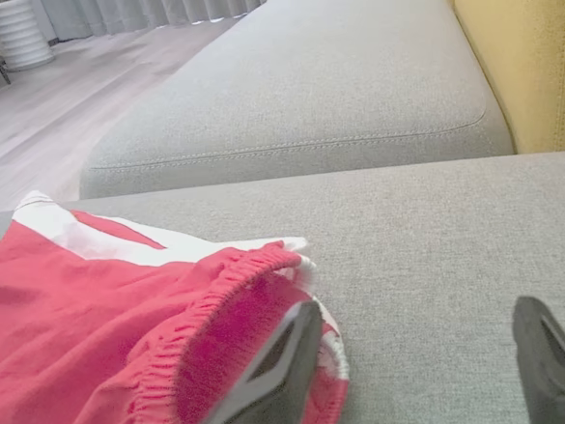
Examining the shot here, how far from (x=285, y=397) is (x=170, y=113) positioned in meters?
0.657

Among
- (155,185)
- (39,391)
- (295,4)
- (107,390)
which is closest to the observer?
(107,390)

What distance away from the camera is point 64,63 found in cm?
336.1

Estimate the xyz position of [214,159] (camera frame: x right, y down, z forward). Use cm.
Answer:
(-7.6, -6.0, 62.2)

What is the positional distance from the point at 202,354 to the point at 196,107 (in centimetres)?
57.7

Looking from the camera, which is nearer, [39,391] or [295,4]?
[39,391]

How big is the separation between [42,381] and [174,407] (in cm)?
7.4

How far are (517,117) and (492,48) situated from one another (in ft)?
0.632

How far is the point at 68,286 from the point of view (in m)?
0.280

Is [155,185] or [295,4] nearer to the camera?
[155,185]

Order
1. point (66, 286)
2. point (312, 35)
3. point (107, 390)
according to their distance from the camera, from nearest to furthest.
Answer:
1. point (107, 390)
2. point (66, 286)
3. point (312, 35)

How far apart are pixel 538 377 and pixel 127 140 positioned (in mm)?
668

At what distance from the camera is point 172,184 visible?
63.5 centimetres

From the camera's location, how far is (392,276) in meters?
0.256

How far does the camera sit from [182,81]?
0.825m

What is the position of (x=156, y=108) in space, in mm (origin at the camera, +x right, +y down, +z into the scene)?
(-164, -138, 739)

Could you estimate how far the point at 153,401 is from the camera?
0.146m

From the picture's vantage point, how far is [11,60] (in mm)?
3333

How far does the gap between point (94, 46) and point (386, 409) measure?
12.788 feet

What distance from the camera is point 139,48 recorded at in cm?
331.6

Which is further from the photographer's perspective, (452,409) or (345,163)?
(345,163)

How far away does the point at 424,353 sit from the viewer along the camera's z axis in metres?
0.204

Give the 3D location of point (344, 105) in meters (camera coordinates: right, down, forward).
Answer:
(0.077, -0.131, 0.611)
